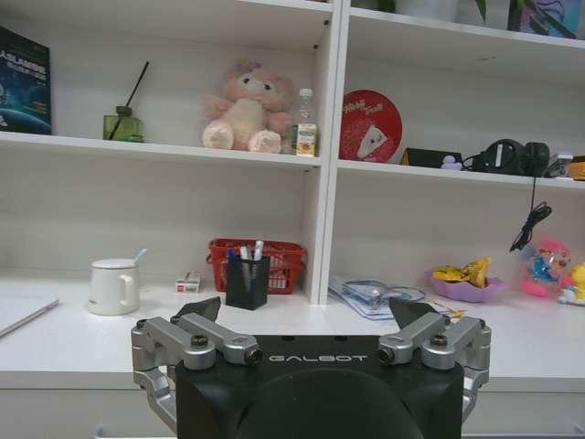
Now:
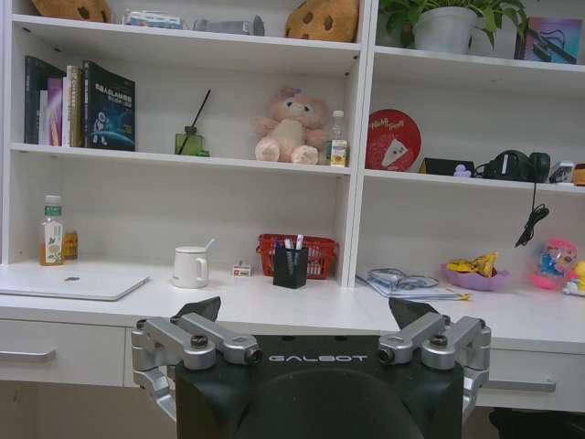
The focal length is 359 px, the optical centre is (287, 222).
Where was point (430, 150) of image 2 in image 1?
[412, 140]
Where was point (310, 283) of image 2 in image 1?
[272, 300]
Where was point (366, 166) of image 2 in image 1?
[340, 157]
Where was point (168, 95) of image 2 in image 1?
[95, 67]
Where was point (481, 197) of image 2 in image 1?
[467, 193]
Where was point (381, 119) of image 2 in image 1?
[357, 101]
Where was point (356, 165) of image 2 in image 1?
[327, 155]
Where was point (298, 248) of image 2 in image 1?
[256, 258]
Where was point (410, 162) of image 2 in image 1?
[390, 152]
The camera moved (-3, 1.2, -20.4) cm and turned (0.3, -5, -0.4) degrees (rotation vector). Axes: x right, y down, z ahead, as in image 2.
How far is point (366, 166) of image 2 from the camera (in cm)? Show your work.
Same point in image 1: (340, 157)
Lens distortion: small
With the camera's turn undone = (340, 157) rotated by (-0.3, 5, 0.4) degrees = (373, 158)
Disparity in y = 158 - 166 = -8 px, too small to triangulate
Depth ≈ 118.4 cm
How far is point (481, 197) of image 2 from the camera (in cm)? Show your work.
Same point in image 1: (467, 193)
Lens distortion: small
With the camera's turn undone = (467, 193) rotated by (-0.3, 5, 0.4) degrees = (508, 195)
Disparity in x = 508 - 481 = 27 px
Pixels from centre = 508 - 287 = 221 px
Depth = (focal length × move right - pixels from centre × move ahead) / disparity = (359 × (-3) - 221 × (-20.4)) / 27 = (-1077 - (-4508.4)) / 27 = 3431.4 / 27 = 127.1 cm
